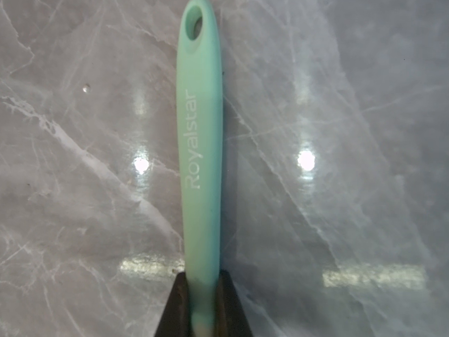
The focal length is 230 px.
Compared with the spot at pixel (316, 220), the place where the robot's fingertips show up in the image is lower.
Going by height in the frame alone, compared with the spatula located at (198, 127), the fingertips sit lower.
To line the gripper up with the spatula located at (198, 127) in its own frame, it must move 5.7 cm up.
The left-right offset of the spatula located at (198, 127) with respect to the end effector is 0.3 cm left.
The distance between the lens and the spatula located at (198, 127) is 8.6 cm.
